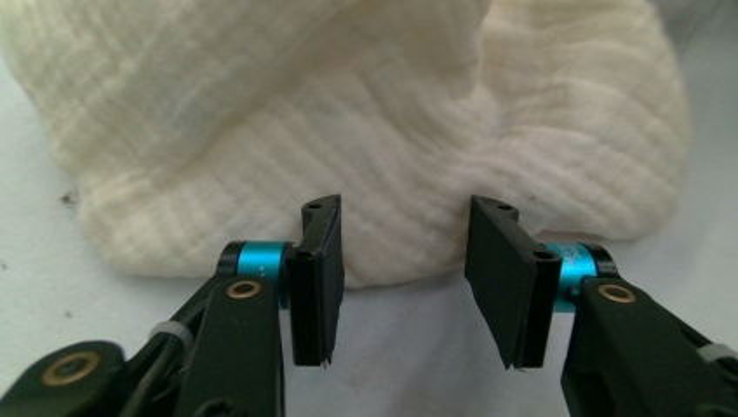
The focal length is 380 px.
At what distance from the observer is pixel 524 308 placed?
70mm

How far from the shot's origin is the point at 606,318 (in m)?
0.062

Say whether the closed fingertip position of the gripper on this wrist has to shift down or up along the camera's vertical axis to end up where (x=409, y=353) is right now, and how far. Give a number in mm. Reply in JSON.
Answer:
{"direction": "down", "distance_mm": 33}

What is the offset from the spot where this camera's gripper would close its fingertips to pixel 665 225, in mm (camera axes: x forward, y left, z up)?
(6, -85, 2)

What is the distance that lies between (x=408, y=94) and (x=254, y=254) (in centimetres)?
5.4

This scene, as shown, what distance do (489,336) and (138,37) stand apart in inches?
4.64

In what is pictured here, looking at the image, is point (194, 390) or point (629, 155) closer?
point (194, 390)

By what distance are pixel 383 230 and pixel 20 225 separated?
0.129 m

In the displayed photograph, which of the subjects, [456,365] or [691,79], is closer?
[456,365]

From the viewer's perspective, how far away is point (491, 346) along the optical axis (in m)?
0.106

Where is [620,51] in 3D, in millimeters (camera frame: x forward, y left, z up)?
(98, -66, 41)

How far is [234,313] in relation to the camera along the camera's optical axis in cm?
6.4

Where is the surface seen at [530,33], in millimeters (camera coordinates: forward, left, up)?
(108, -46, 51)

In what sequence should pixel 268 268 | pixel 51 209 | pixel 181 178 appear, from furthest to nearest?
pixel 51 209 → pixel 181 178 → pixel 268 268

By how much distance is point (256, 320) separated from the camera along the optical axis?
6.2cm

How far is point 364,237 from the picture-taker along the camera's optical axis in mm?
96

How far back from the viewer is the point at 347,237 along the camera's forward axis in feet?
0.314

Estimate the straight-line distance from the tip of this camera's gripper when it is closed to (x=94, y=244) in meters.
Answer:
0.098

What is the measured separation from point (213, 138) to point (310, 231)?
0.040 meters

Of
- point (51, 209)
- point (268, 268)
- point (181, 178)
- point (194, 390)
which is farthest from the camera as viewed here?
point (51, 209)

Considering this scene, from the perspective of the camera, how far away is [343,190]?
0.318 feet

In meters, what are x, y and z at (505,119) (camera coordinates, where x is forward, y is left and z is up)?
(0.108, -0.039, 0.026)

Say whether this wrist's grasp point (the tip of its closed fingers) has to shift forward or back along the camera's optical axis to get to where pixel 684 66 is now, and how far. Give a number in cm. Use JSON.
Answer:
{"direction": "forward", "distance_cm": 4.2}

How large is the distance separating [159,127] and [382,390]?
0.090 meters

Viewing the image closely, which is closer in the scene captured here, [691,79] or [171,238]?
[171,238]

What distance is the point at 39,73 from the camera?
9.7cm

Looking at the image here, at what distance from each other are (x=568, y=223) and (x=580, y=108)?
0.099 ft
